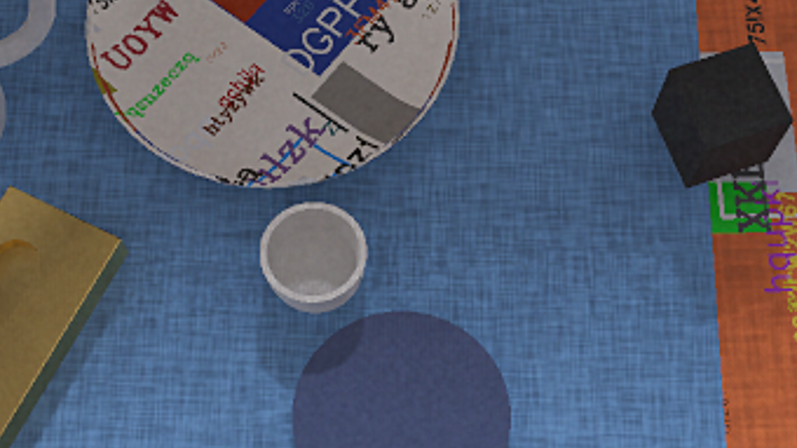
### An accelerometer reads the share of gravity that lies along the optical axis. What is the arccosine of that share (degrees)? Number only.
23

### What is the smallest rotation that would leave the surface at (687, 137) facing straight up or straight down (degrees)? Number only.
89

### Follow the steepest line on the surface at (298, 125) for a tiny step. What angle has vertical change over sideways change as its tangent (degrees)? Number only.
0

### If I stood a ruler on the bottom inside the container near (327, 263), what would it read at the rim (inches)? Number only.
0.6

